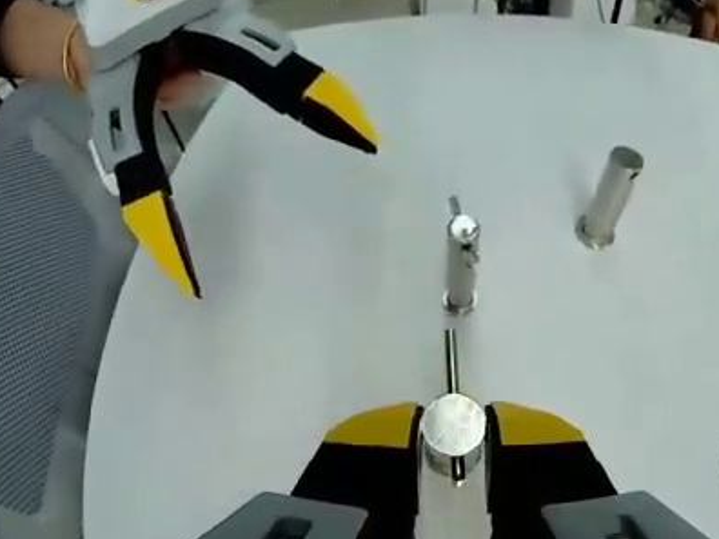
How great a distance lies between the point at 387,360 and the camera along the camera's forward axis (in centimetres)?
19.1

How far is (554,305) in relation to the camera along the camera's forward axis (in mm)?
187

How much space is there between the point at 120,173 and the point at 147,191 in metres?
0.020

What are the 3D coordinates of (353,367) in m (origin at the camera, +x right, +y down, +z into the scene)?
(-0.004, 0.050, 0.192)

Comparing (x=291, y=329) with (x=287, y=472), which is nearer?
(x=287, y=472)

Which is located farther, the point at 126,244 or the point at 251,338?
the point at 126,244

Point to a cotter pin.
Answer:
[447, 360]

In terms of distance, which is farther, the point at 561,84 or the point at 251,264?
the point at 561,84

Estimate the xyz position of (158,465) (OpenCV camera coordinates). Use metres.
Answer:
(-0.118, 0.110, 0.176)

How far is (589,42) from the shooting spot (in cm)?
34.9

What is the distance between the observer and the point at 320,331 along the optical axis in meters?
0.206

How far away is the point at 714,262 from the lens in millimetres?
173

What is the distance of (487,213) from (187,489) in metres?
0.241

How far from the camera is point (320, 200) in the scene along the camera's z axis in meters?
0.260

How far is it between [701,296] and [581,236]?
0.090 m

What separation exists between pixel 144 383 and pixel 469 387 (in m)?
0.190

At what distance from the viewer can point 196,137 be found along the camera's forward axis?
0.342 meters

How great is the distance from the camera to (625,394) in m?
0.152
